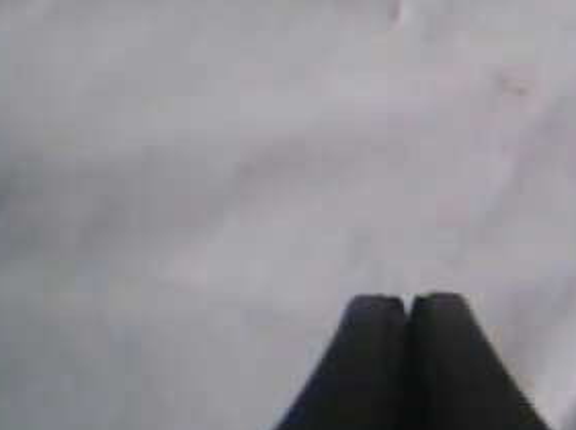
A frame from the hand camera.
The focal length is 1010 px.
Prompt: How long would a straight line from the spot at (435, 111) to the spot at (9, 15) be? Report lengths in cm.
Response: approx. 8.8 cm

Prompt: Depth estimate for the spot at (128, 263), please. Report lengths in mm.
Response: approx. 205 mm

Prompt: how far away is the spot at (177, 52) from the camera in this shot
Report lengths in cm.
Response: approx. 19.8 cm

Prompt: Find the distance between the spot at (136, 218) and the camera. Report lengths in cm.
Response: approx. 20.4 cm

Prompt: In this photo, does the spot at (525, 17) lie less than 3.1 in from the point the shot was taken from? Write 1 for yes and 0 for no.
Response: 0

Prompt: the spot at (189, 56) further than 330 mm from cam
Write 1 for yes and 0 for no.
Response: 0

